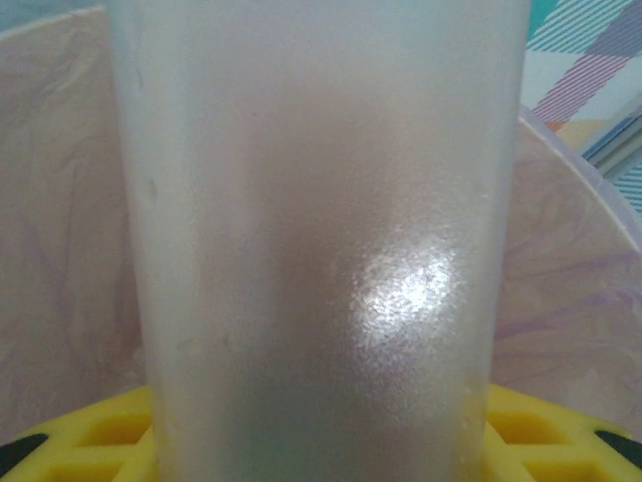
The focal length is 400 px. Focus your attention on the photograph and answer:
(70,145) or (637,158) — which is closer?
(70,145)

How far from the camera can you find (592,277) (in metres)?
0.161

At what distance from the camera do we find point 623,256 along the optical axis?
0.502ft

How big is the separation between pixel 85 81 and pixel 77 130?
0.073ft

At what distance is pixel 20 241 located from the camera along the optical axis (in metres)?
0.176

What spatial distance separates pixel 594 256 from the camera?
0.529ft

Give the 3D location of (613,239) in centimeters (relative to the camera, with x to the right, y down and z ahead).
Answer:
(12.0, -0.1, 15.7)

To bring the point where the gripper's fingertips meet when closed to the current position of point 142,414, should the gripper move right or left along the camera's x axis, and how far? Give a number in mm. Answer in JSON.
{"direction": "left", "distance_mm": 31}

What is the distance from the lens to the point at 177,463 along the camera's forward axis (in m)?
0.055

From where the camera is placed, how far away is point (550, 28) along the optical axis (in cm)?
33.2

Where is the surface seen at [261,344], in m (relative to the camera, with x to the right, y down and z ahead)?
(-0.007, 0.014, 0.053)

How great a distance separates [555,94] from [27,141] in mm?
477

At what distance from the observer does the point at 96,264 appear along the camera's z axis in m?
0.234

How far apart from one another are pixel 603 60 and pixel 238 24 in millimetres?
495

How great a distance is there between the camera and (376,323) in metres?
0.054

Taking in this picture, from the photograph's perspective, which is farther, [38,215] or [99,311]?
[99,311]

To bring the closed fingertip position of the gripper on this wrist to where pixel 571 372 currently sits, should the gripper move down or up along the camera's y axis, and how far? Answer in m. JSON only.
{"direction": "down", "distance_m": 0.020}

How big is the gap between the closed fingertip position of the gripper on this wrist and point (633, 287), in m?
0.133

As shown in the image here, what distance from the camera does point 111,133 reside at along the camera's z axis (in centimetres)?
18.7

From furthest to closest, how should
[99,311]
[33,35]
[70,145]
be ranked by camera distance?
[99,311] → [70,145] → [33,35]

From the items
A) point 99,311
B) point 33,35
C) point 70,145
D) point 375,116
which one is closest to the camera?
point 375,116

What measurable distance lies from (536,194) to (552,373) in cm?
8.0

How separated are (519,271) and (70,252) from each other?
0.758 feet

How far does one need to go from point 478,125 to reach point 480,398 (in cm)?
3.9

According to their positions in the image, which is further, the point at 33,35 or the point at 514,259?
the point at 514,259

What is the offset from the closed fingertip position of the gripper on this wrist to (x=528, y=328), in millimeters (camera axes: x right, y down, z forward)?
(99, 5, 90)

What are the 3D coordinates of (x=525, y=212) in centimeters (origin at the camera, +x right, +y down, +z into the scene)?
(9.9, -1.4, 18.5)
